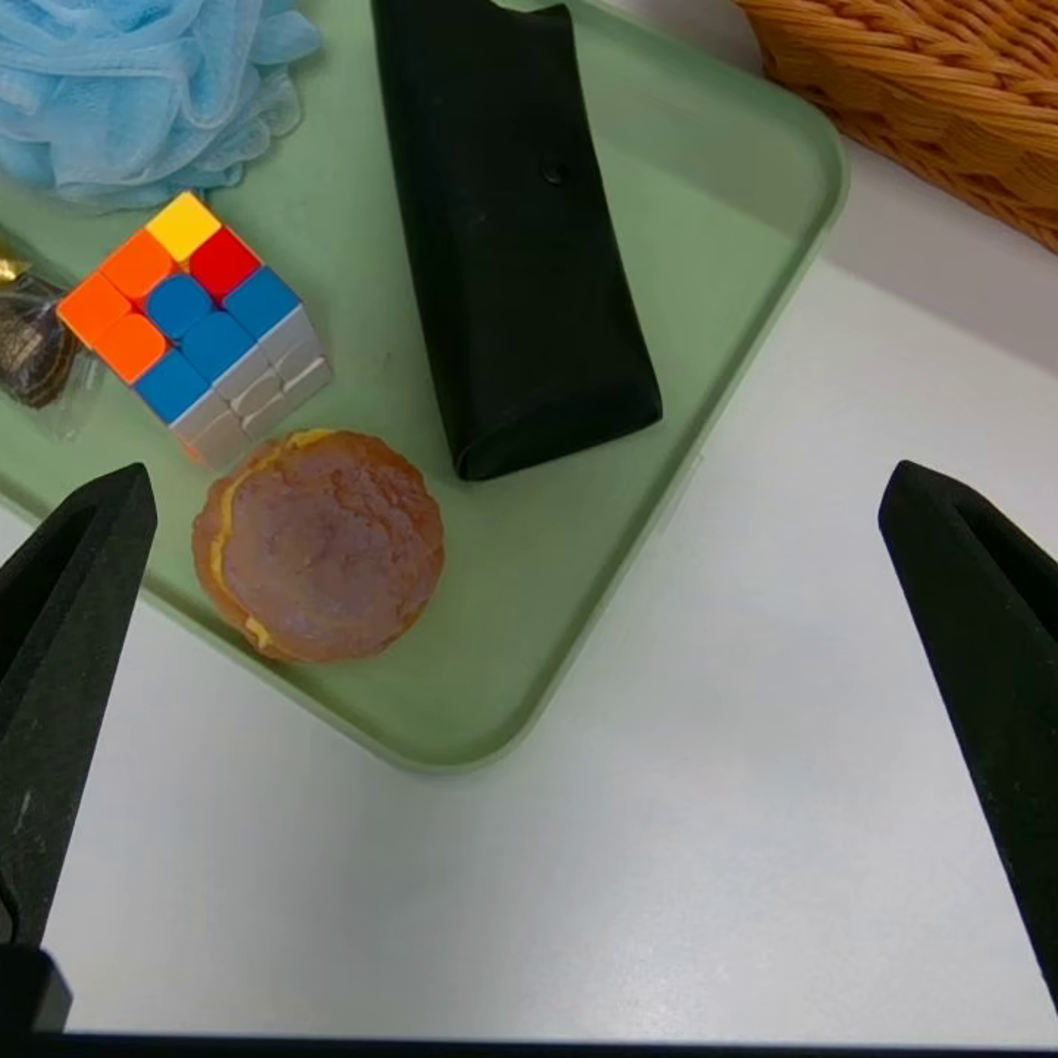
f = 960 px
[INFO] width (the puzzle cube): 7.4 centimeters.
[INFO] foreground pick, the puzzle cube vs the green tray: The puzzle cube.
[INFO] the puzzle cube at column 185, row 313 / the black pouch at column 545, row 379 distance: 11.2 centimeters.
